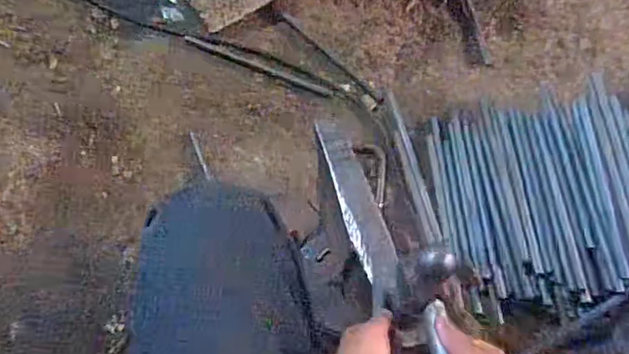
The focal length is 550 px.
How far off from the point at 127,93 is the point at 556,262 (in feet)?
2.873

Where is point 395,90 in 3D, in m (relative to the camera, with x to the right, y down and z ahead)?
(0.168, -0.182, 1.153)

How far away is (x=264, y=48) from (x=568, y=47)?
26.08 inches

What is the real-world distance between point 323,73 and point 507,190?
17.51 inches

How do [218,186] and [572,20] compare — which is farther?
[572,20]

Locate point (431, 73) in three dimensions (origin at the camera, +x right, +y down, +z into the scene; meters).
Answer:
(0.245, -0.218, 1.162)

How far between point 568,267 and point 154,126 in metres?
0.804

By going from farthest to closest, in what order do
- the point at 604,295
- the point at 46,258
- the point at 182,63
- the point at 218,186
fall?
the point at 182,63 → the point at 218,186 → the point at 604,295 → the point at 46,258

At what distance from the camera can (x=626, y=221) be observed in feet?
3.109

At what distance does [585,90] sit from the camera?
1.066 meters

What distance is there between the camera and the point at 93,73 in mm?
1144

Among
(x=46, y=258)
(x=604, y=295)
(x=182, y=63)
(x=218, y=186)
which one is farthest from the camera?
(x=182, y=63)

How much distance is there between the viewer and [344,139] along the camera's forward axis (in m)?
0.717

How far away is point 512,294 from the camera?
94.9cm

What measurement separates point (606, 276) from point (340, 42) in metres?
0.686

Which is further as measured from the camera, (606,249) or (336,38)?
(336,38)

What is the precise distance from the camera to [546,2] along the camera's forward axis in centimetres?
126.9

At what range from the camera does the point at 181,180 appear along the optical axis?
104.1 cm

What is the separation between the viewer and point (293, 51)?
119.1cm

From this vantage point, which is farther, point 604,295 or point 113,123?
point 113,123

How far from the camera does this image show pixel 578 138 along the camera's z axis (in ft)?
3.403

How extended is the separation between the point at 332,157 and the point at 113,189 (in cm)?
51.5

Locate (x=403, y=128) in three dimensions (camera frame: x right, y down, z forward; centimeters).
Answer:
(17.8, -9.8, 110.5)
